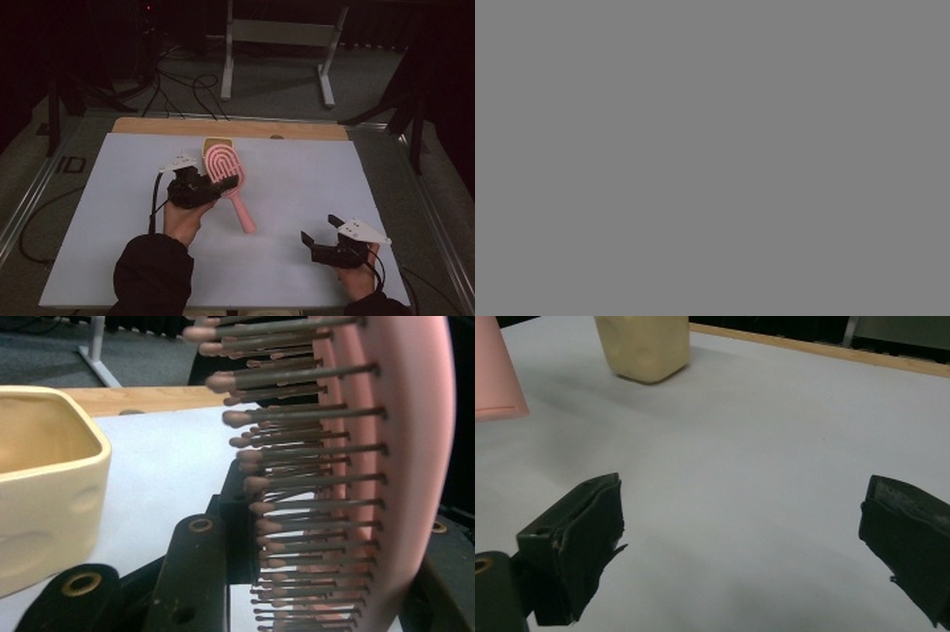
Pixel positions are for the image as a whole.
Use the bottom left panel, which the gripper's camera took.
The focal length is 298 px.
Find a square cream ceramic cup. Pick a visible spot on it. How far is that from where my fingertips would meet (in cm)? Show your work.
Where the fingertips would meet: at (296, 488), depth ≈ 11.4 cm
Square cream ceramic cup: at (37, 482), depth ≈ 15.1 cm
Forward = object depth − fingertip depth = 15.1 − 11.4 = 3.7 cm
Right of the fingertips ≈ -13.0 cm
Down from the fingertips ≈ 0.0 cm
Distance = √(forward² + right² + down²) = √(3.7² + (-13.0)² + 0.0²) = 13.5 cm
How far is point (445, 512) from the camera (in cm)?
32.0
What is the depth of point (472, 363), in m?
0.88
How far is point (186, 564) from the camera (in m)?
0.06
